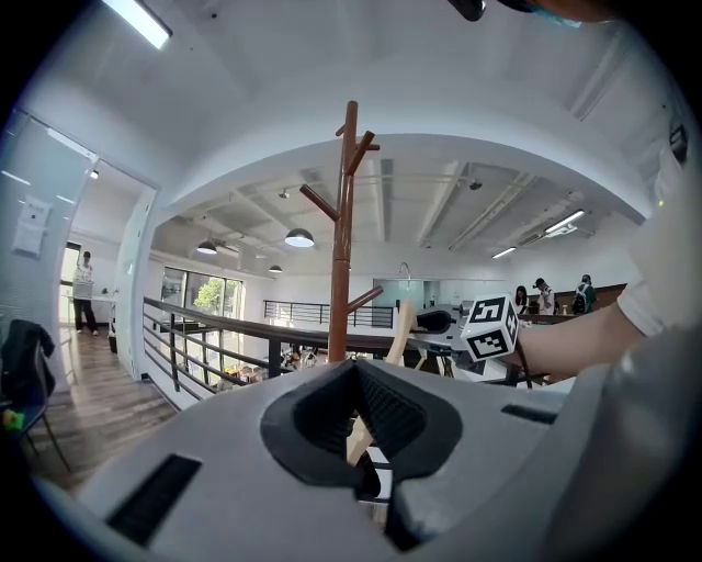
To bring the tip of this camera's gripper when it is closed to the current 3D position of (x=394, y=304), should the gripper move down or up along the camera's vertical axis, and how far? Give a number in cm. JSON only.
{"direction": "down", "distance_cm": 93.1}

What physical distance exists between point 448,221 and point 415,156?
415.6 centimetres

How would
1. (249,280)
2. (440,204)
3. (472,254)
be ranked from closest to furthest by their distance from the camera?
(440,204)
(472,254)
(249,280)

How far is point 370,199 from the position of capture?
3904mm

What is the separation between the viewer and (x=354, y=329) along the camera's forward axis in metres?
6.240

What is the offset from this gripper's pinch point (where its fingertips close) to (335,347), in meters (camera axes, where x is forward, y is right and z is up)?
(0.163, -0.038, -0.066)

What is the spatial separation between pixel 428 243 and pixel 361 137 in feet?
18.072

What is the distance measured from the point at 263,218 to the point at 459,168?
499.0cm

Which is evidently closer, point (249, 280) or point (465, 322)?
point (465, 322)

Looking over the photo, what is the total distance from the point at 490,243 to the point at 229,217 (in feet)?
28.841

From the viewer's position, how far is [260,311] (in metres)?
6.633

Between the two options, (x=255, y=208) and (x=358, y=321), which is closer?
(x=255, y=208)

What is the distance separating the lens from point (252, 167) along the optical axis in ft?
3.552

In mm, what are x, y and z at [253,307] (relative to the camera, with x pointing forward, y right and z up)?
(6656, -4354, -1312)

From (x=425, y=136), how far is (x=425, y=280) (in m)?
5.541

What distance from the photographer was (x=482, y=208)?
3415 mm

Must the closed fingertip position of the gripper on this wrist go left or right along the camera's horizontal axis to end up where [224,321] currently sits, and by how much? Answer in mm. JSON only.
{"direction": "left", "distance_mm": 909}

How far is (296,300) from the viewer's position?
6.418 metres

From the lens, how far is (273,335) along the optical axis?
85.2 cm

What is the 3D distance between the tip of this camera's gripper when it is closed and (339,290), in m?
0.184

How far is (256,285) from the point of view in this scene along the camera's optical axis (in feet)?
22.107

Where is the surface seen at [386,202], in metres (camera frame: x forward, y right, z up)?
(4.007, 0.882, 1.955)

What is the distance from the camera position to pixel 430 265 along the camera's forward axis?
5.762 metres

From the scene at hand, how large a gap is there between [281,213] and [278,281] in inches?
127.38

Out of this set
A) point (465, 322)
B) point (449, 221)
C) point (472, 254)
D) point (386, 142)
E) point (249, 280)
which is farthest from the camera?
point (249, 280)

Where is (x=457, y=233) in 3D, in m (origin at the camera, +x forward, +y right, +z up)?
(4.928, 3.544, 1.516)
